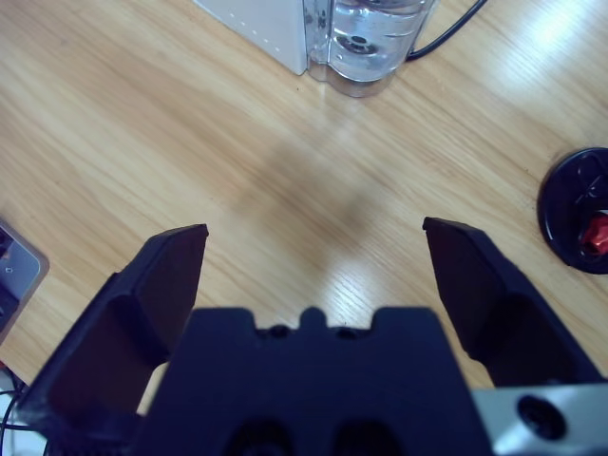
**Question:** When you look at this picture and think about how far things are from the camera, which would you say is nearer, the surface at column 156, row 311 or the surface at column 545, row 96?
**Answer:** The surface at column 156, row 311

**Question:** Say how far the surface at column 114, row 47 is from the surface at column 545, row 96. [centimeters]
**Answer:** 39.4 centimeters

**Question:** Say the depth of the surface at column 386, row 243. [centimeters]
**Answer:** 24.8 centimeters

**Question:** Find the distance between the surface at column 93, row 245 and the camera. [centimeters]
**Answer:** 25.3 centimeters

**Question:** Say how far the surface at column 53, row 38 is from the surface at column 156, row 311. [centimeters]
**Answer:** 34.3 centimeters

**Question:** Can you estimate how far the surface at column 93, row 245 is from the surface at column 484, row 43? [centimeters]
**Answer:** 39.5 centimeters

